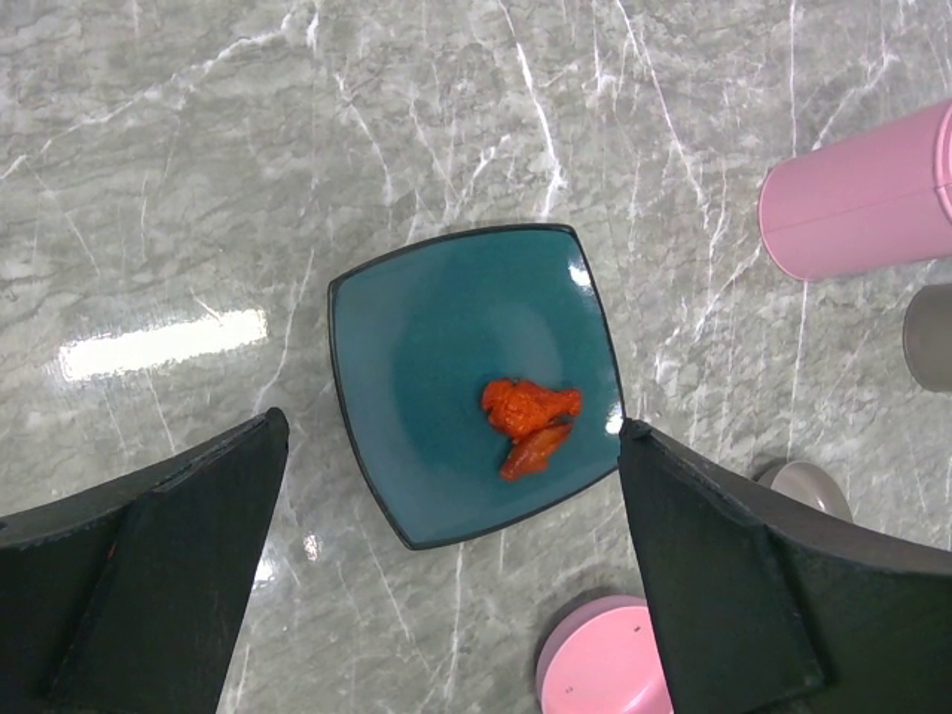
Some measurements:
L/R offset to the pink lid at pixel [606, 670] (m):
0.10 to the right
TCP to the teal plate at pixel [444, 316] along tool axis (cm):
17
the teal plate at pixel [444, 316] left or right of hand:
left
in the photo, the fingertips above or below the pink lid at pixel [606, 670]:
above
